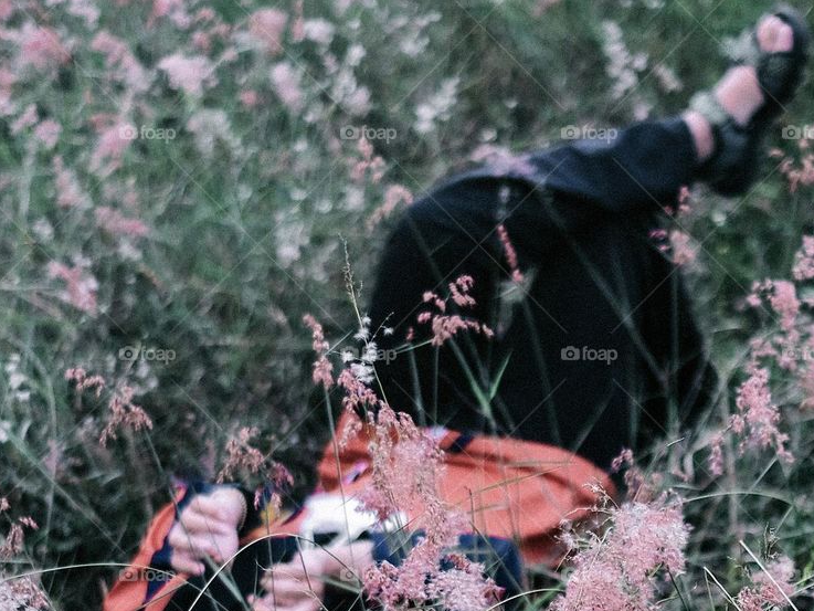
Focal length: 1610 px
- What is the depth value of the black sandal? No need to be exact.
- 6 feet
- What is the distance between the camera and the girl in grass? No need to be exact.
- 6 feet
- 0.6 feet wide hole, the black sandal pass or not
Answer yes or no.
- Yes
